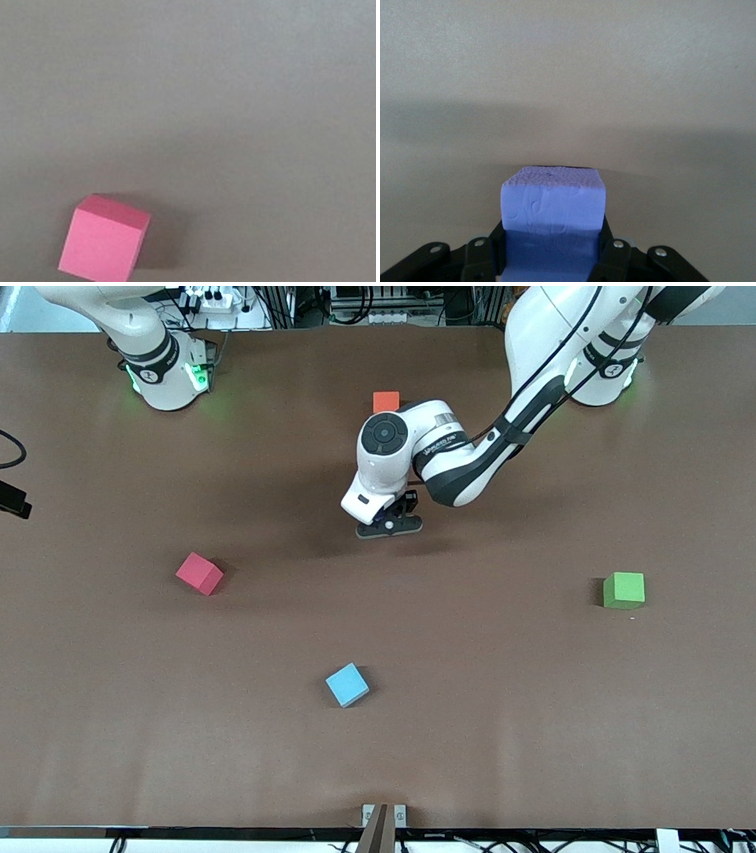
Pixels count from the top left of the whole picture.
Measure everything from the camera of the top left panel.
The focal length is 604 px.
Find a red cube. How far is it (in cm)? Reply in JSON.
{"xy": [103, 242], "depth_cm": 51.4}
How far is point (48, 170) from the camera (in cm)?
56.4
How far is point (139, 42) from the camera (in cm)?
53.9
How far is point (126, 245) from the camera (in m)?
0.516
